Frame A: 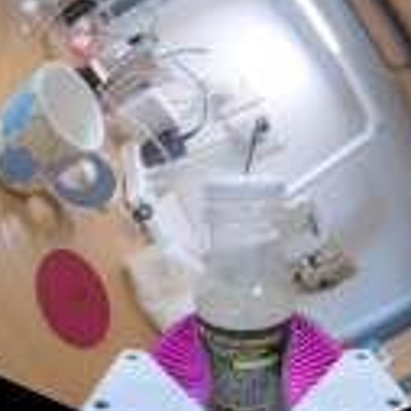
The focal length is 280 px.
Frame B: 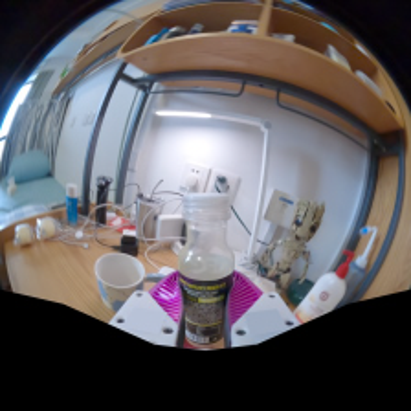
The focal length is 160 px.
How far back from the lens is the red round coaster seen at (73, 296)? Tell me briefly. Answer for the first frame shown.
Estimated at 221 mm.
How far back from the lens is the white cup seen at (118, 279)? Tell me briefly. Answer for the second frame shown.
Somewhere near 231 mm.
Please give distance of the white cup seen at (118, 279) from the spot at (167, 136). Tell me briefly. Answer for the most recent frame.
Somewhere around 472 mm.
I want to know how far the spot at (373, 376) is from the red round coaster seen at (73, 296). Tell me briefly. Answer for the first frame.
That's roughly 231 mm.
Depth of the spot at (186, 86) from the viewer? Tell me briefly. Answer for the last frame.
About 446 mm from the camera.
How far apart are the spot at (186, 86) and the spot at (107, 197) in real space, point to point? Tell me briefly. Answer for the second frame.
About 452 mm, straight-line.
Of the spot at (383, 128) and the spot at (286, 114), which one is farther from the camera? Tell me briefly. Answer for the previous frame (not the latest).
The farther one is the spot at (286, 114).
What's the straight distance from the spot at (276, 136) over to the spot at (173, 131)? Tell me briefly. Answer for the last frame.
Roughly 340 mm in a straight line.
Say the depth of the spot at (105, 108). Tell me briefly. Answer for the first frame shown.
That's 402 mm.
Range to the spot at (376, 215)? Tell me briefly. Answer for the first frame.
Somewhere near 471 mm.
